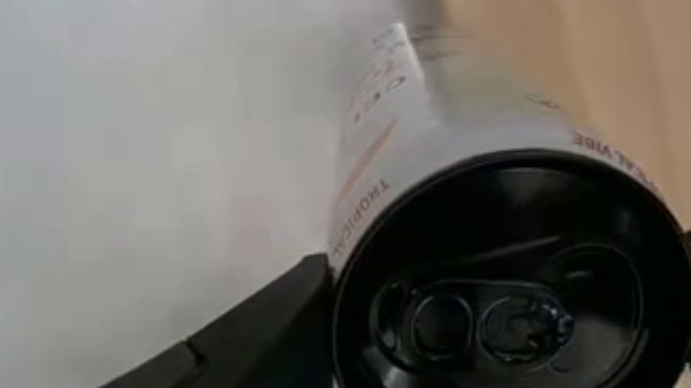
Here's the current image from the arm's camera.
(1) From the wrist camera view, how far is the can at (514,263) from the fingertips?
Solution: Something like 0.6 inches.
